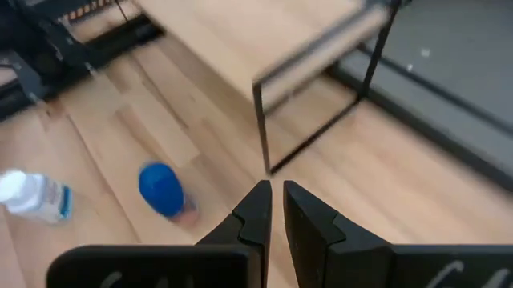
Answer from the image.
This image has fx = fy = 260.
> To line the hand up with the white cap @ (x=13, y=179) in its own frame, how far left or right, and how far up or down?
0.30 m left, 0.09 m down
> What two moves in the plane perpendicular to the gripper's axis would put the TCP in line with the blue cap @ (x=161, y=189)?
0.11 m left, 0.08 m down
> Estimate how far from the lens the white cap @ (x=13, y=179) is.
0.31 m
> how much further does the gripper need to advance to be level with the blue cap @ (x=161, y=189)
0.14 m
